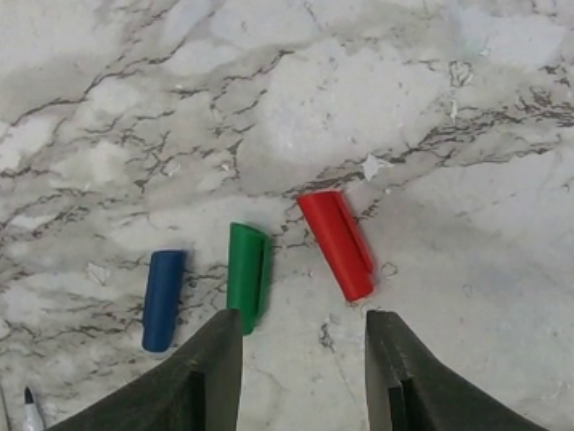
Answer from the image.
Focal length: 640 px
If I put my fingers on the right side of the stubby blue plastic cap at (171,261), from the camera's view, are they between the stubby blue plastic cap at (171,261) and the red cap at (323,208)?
yes

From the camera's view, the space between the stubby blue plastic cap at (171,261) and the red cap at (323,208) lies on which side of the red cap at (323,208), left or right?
left

